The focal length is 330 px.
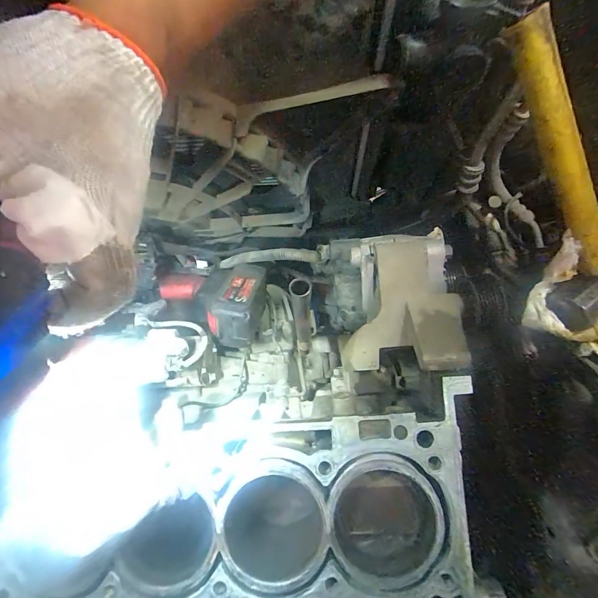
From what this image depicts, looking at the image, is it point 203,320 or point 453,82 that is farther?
point 203,320

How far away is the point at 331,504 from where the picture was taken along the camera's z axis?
30.0 centimetres

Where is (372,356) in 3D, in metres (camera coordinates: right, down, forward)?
(0.078, 0.059, 0.348)

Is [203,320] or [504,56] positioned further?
[203,320]

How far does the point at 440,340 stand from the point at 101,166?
11.39 inches

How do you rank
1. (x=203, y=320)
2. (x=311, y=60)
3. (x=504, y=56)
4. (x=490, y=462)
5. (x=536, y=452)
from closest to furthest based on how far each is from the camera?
1. (x=504, y=56)
2. (x=311, y=60)
3. (x=536, y=452)
4. (x=490, y=462)
5. (x=203, y=320)

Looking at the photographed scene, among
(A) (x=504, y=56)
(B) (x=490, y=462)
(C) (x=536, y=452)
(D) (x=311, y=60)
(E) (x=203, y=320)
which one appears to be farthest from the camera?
(E) (x=203, y=320)

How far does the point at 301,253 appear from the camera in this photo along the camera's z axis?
16.73 inches

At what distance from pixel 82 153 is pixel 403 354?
1.388 feet

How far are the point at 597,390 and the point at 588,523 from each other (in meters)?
0.129

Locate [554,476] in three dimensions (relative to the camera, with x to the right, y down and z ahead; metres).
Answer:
(0.259, 0.178, 0.333)

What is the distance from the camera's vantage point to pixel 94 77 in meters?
0.147

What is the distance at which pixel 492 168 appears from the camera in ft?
1.221

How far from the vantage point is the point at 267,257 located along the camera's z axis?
0.457 meters

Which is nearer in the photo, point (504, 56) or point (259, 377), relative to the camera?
point (504, 56)

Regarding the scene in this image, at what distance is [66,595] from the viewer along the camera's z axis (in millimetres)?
314

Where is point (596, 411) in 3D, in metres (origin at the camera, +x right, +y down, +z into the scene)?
(0.271, 0.101, 0.294)

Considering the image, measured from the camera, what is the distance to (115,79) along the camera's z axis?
0.505 ft

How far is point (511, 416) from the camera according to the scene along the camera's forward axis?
36.9cm

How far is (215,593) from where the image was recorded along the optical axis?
11.93 inches

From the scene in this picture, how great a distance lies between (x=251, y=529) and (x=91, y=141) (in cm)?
38.7

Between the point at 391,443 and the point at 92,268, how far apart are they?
265mm

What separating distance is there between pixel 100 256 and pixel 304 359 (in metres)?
0.384
